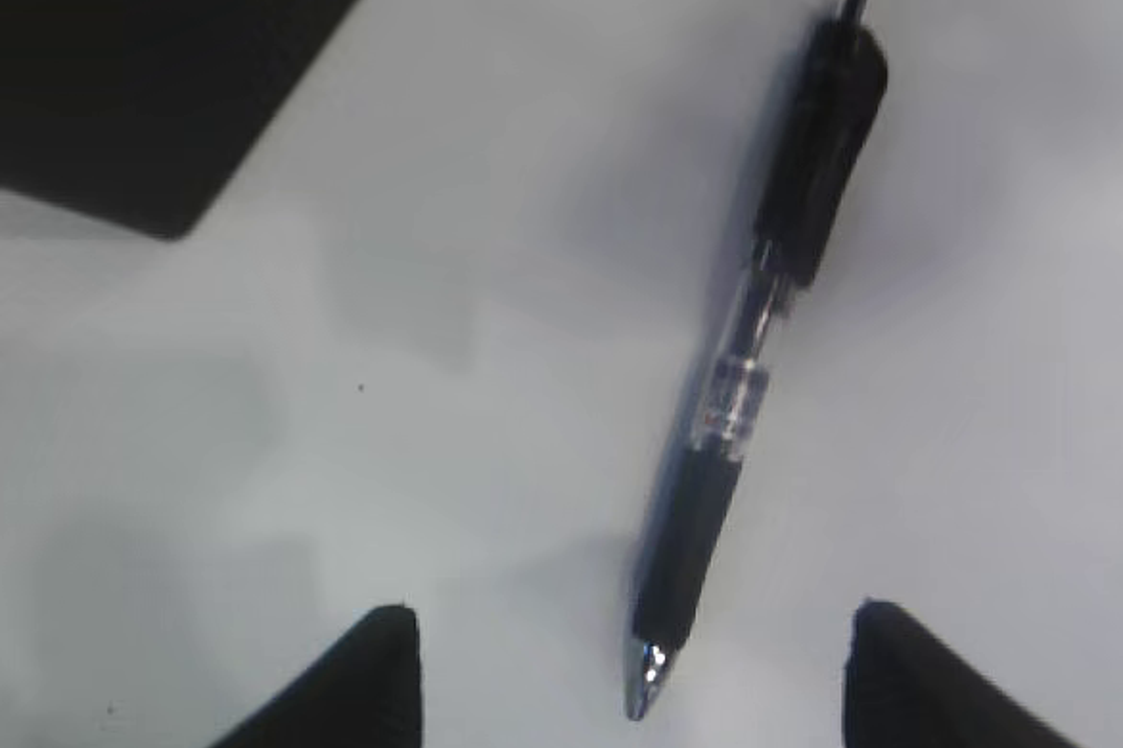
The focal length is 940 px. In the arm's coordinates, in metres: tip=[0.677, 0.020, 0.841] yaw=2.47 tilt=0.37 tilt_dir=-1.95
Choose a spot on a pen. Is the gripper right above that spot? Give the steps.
Pen: at (840, 81)
Where the gripper would land: (660, 588)
Error right in the image ~ 0.032 m
Error up in the image ~ 0.093 m
Image right, in the arm's axes = (cos(yaw), sin(yaw)) = (cos(2.47), sin(2.47)) = (-0.783, 0.622)
Image up, in the arm's axes = (-sin(yaw), cos(yaw)) = (-0.622, -0.783)
Move = error right * image right + error up * image up = 0.032 * (-0.783, 0.622) + 0.093 * (-0.622, -0.783) = (-0.083, -0.053) m
New position = tip + move = (0.677, 0.020) + (-0.083, -0.053) = (0.594, -0.033) m
Length of the move = sqrt((-0.083)**2 + (-0.053)**2) = 0.098 m
Lined up (within 0.02 m)? 0.098 >= 0.02, so no
